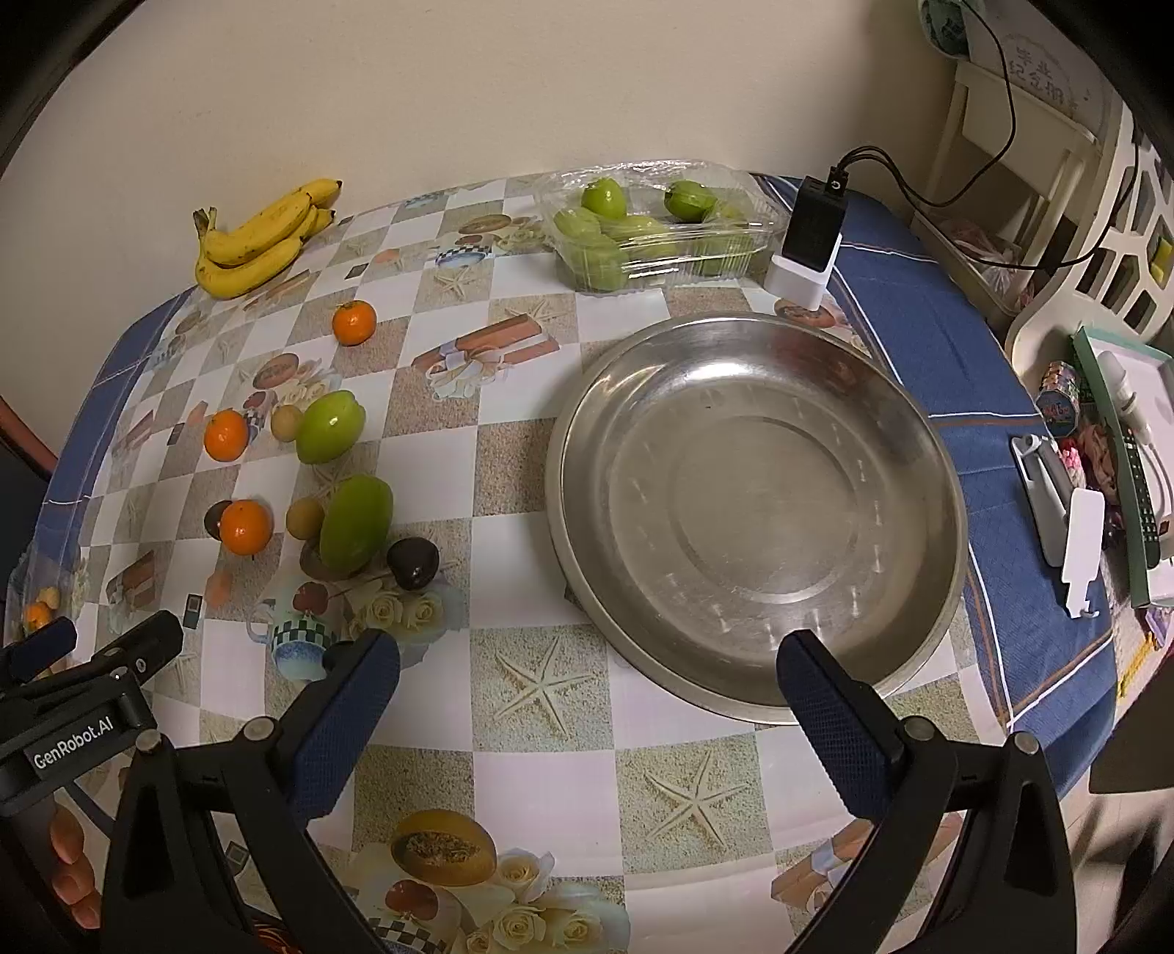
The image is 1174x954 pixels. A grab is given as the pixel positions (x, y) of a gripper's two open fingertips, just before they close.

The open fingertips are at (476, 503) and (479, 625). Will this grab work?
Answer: No

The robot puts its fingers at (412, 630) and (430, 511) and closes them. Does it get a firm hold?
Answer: Yes

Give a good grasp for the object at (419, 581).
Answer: [[392, 605], [449, 531]]

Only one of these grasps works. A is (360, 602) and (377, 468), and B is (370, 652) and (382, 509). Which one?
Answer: A

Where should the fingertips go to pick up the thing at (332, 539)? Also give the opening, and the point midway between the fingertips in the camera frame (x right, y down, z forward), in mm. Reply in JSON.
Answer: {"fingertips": [[336, 597], [395, 471]], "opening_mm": 80, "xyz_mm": [-122, 15, 228]}

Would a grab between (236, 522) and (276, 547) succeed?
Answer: Yes

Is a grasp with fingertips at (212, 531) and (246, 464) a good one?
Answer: No

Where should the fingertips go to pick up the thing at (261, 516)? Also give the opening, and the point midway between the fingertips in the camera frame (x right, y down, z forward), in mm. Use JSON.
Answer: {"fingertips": [[237, 572], [274, 497]], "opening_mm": 56, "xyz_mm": [-212, 19, 232]}

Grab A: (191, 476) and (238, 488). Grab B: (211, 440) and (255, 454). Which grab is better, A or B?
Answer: B

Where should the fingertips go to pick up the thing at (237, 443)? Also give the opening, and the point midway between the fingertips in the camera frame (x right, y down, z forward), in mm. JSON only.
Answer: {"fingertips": [[207, 484], [261, 404]], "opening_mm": 77, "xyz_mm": [-270, -47, 267]}

